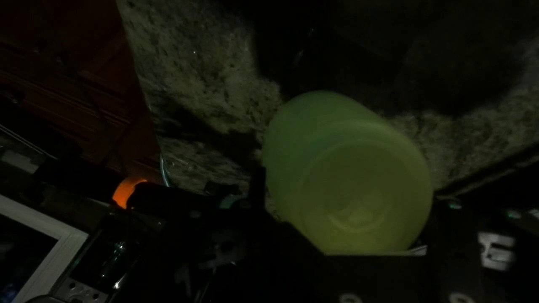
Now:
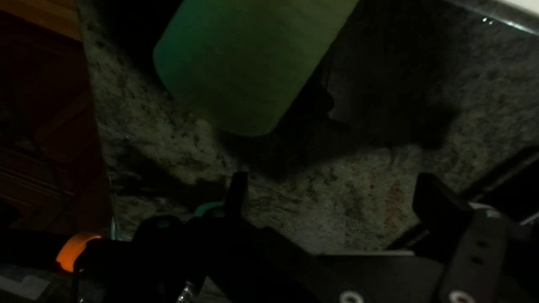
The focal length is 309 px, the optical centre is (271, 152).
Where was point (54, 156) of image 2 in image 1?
[110, 86]
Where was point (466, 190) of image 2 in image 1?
[498, 163]
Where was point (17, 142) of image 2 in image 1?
[78, 71]
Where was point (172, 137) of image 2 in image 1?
[204, 92]
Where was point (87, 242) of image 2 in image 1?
[136, 185]
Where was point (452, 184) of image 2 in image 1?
[481, 156]
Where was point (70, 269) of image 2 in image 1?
[124, 206]
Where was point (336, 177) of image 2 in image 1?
hidden
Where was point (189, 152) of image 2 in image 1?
[221, 106]
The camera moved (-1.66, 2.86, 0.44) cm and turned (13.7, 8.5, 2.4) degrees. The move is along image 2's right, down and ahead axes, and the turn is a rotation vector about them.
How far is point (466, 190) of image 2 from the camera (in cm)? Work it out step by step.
Match in image 1: (498, 163)
Lens distortion: small
Corrected for the turn = (498, 163) rotated by (-13.7, -8.5, -2.4) degrees = (441, 226)
Parallax in y = 226 - 190 = 36 px
Pixels from centre = 226 - 152 = 74 px
Depth = (focal length * move down - pixels from centre * move ahead) / parallax = (309 * 2.86 - 74 * 0.44) / 36 = (883.74 - 32.56) / 36 = 851.18 / 36 = 23.6 cm
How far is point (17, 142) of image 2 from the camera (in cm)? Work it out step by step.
Match in image 1: (78, 71)
Lens distortion: small
Corrected for the turn = (78, 71) rotated by (-13.7, -8.5, -2.4) degrees = (13, 152)
Parallax in y = 152 - 142 = 10 px
Pixels from centre = 152 - 152 = 0 px
Depth = (focal length * move down - pixels from centre * move ahead) / parallax = (309 * 2.86 - 0 * 0.44) / 10 = (883.74 - 0) / 10 = 883.74 / 10 = 88.4 cm
